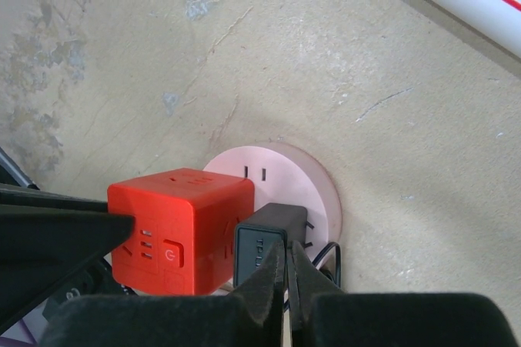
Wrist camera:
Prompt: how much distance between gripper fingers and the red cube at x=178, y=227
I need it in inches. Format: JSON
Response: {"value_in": 2.2}

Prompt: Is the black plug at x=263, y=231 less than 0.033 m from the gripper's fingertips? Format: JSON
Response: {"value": true}

